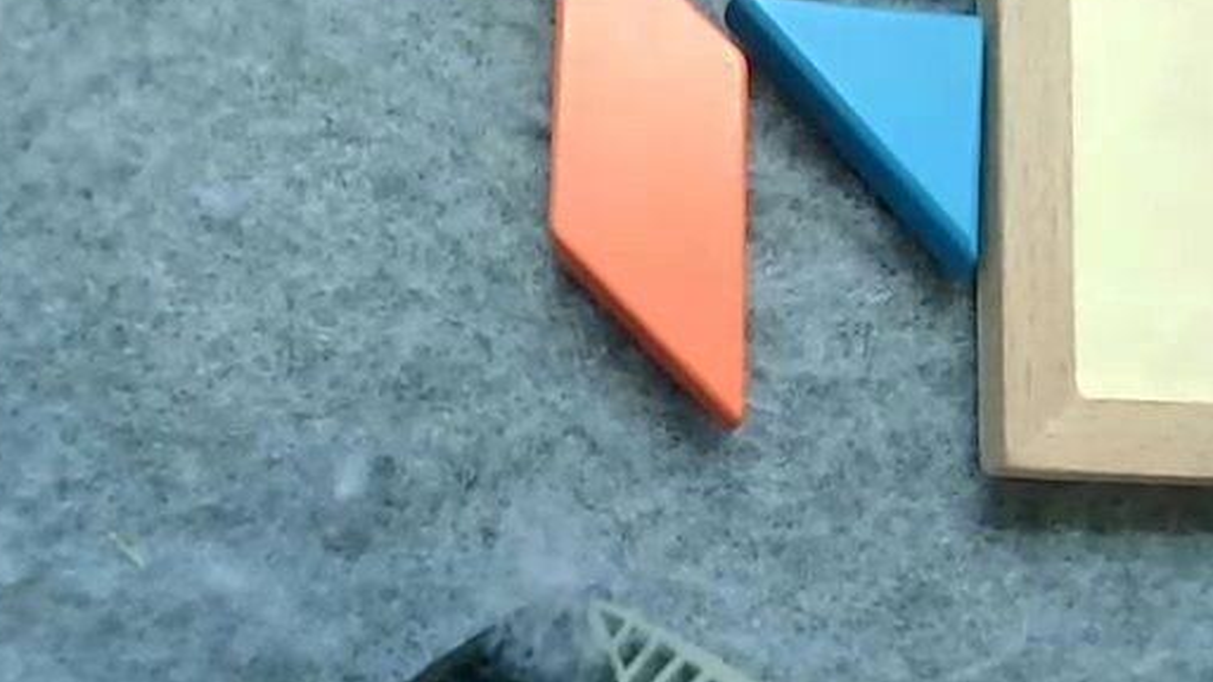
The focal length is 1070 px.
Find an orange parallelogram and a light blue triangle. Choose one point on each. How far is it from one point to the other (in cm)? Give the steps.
Orange parallelogram: at (650, 79), depth ≈ 13.7 cm
Light blue triangle: at (887, 79), depth ≈ 13.9 cm
Gap across the image ≈ 3.1 cm
Depth gap = 13.9 - 13.7 = 0.2 cm
Distance = √(gap across the image² + depth gap²) = √(3.1² + 0.2²) = 3.1 cm
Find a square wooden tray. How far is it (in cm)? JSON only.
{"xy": [1192, 285], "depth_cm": 14.3}
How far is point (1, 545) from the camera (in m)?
0.135
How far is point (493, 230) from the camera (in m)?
0.143
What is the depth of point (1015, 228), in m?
0.136
